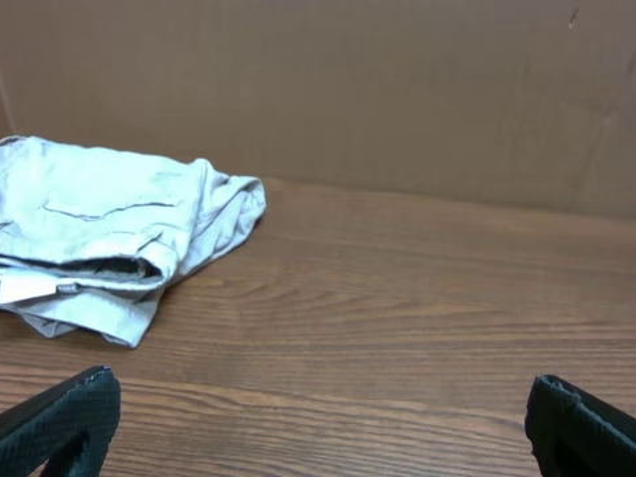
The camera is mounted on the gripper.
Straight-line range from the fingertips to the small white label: 29 cm.
